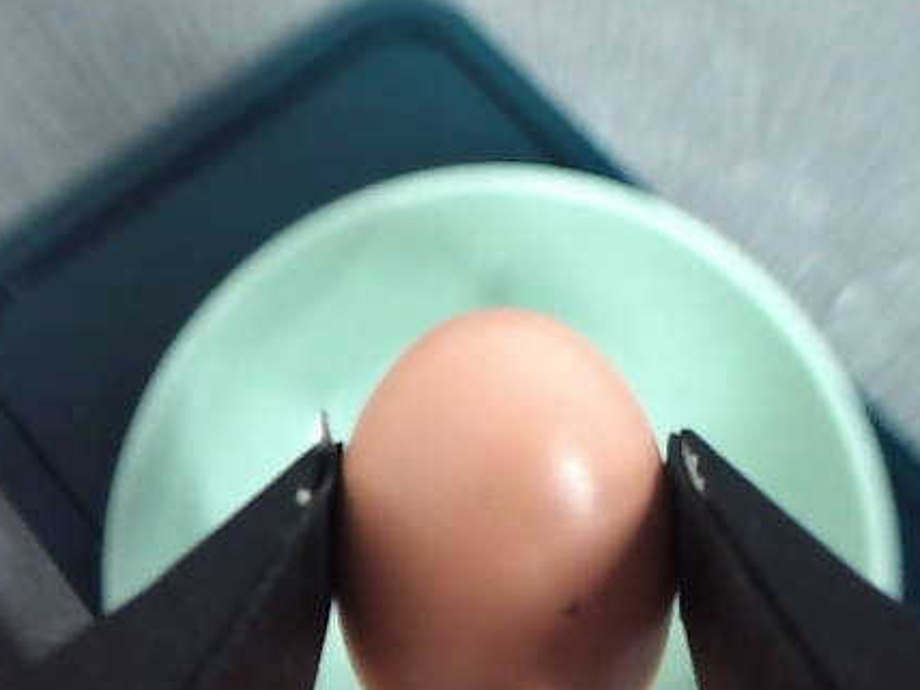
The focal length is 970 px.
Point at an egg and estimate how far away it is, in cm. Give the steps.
Location: (508, 525)
Opposite edges: (340, 529), (669, 529)
Apparent size = 669 - 340 = 329 px
Actual size ≈ 3.8 cm
Distance = focal length × actual size / apparent size = 970 × 3.8 / 329 = 11.2 cm
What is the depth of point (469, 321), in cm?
12.3
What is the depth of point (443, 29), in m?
0.28
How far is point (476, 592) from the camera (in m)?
0.10
